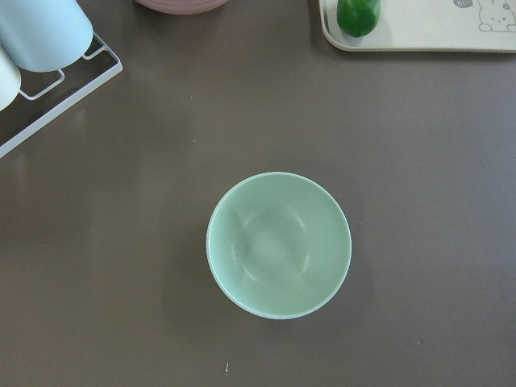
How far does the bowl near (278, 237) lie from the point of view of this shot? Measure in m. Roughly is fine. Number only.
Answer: 0.40
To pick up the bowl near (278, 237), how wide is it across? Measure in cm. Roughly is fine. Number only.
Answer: 13
